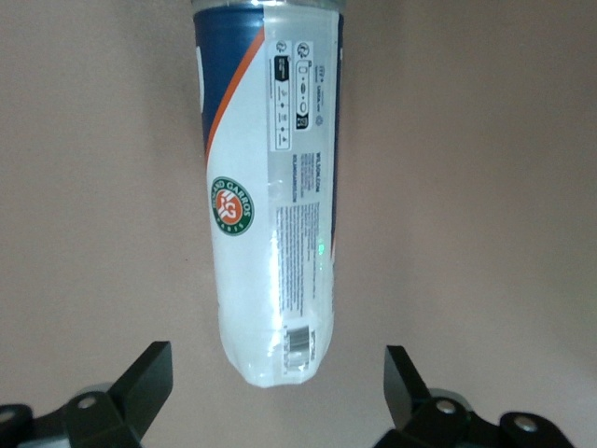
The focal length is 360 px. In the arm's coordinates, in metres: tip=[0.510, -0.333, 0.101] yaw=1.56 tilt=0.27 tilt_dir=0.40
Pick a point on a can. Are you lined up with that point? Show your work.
Can: at (270, 55)
Going straight down, the gripper lands at: (275, 319)
Gap right in the picture ≈ 0.004 m
Gap up in the picture ≈ 0.132 m
Picture right, in the arm's axes = (cos(yaw), sin(yaw)) = (cos(1.56), sin(1.56)) = (0.011, 1.000)
Picture up, in the arm's axes = (-sin(yaw), cos(yaw)) = (-1.000, 0.011)
Move = gap right × picture right + gap up × picture up = 0.004 × (0.011, 1.000) + 0.132 × (-1.000, 0.011) = (-0.132, 0.005) m
Goal = tip + move = (0.510, -0.333) + (-0.132, 0.005) = (0.378, -0.328) m
Length of the move = √((-0.132)² + 0.005²) = 0.132 m
Lined up (within 0.02 m)? 0.132 ≥ 0.02, so no
